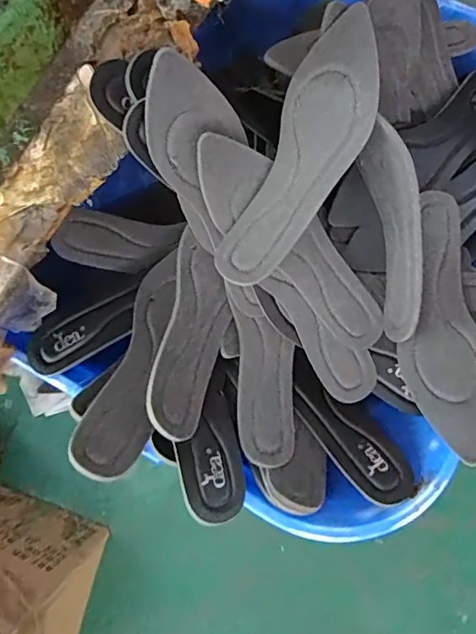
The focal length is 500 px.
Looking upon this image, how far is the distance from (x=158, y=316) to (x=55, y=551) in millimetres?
506

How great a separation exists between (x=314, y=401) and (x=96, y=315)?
22.6 centimetres

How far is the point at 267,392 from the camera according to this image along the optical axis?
0.48 metres

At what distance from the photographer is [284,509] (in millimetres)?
444

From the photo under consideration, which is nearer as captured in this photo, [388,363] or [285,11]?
[388,363]

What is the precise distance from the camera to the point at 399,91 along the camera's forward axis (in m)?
0.47

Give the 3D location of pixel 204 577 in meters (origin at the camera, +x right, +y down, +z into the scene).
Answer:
(-0.055, 0.442, 0.966)

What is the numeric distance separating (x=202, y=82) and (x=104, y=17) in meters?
0.12

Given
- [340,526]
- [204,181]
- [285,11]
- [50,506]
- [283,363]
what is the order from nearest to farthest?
[204,181] < [340,526] < [283,363] < [285,11] < [50,506]

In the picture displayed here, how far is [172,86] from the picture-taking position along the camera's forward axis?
36.6 cm

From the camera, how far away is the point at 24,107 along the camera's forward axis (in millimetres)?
386

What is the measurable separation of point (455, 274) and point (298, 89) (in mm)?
236

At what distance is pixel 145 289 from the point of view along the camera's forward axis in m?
0.49

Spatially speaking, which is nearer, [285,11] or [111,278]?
[111,278]

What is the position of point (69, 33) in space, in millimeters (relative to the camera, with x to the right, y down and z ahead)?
(-140, -242, 393)

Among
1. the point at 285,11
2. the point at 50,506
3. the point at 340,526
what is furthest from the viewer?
the point at 50,506

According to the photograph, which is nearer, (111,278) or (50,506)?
(111,278)

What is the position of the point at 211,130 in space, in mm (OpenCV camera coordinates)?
(-21, -163, 406)

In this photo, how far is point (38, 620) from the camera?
2.205ft

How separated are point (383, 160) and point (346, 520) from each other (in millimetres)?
310

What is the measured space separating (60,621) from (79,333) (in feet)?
1.55

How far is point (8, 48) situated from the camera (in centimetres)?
34.2

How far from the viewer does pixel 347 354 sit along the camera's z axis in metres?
0.49
